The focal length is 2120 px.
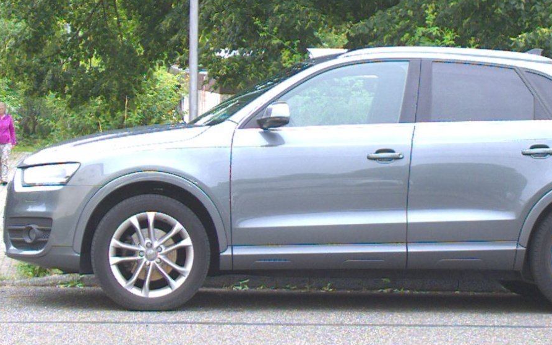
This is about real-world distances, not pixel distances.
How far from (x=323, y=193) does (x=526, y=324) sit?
1.39m

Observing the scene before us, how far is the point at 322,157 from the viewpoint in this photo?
1244 cm

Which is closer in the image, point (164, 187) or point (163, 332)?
point (163, 332)

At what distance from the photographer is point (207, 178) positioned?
1236 cm

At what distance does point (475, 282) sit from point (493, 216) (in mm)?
407

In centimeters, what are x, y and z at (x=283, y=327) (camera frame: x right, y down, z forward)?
(4, 85, 1168)

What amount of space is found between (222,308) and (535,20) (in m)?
4.11

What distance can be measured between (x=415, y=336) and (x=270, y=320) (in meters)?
1.03

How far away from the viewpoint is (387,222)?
1244cm

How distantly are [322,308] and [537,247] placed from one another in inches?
53.6

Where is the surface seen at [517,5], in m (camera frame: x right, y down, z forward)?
(1.73, -1.19, 15.30)

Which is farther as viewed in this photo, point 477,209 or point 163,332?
point 477,209

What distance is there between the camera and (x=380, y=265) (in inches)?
489

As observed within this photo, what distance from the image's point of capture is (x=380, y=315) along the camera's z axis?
41.1ft

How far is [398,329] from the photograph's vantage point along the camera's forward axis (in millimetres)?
11708

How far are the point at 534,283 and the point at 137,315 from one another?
2.37 metres

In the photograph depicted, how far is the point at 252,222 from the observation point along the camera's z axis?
487 inches

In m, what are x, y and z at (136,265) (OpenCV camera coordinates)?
(-0.81, 0.54, 12.38)

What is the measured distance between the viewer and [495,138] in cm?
1252

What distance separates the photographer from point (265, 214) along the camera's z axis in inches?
488

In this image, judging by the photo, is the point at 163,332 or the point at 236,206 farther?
the point at 236,206
